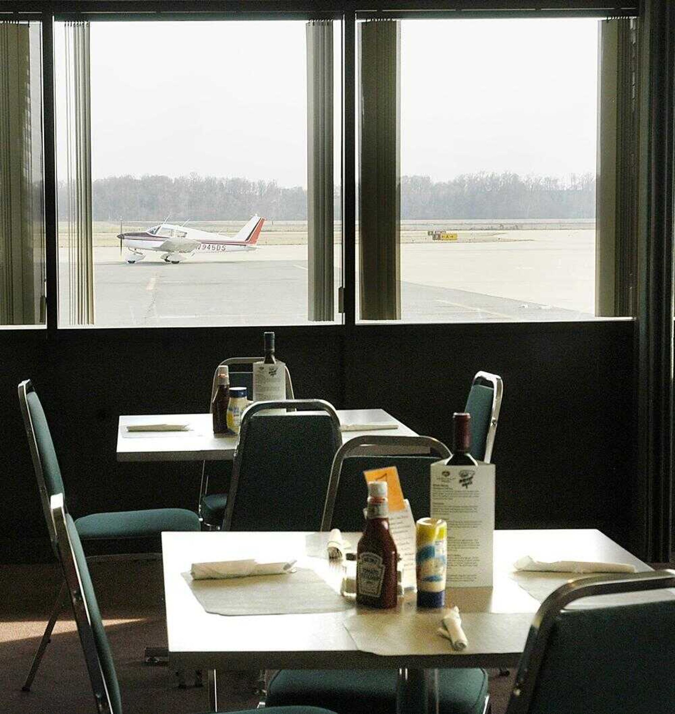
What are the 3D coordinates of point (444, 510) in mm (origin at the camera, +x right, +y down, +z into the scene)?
(193, 277, 1996)

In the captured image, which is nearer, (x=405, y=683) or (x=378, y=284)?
(x=405, y=683)

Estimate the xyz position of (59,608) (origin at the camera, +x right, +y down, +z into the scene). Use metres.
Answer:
(-0.92, 0.83, 3.65)

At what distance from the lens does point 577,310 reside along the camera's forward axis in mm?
5551

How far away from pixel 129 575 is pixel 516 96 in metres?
2.97

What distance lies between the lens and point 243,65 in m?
5.37

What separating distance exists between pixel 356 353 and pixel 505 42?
1708mm

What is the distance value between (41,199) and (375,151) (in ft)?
5.34

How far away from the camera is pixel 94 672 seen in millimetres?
1762

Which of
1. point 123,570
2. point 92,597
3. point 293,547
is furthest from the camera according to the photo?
point 123,570

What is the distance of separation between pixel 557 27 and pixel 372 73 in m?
0.96

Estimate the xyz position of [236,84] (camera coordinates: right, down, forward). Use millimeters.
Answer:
(-492, -1321, 5363)

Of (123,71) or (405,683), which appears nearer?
(405,683)

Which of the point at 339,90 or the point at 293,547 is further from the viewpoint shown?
the point at 339,90

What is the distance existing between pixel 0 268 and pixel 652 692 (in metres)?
4.45

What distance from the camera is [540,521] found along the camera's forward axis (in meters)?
5.53

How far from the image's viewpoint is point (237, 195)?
544 cm

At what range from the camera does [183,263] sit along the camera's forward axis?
541cm

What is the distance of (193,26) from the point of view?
5.34 metres

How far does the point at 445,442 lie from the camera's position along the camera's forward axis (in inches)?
212

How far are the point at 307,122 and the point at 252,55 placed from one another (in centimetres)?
41

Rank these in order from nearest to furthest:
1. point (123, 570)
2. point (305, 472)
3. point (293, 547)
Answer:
point (293, 547) < point (305, 472) < point (123, 570)

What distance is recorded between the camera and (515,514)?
5.52m
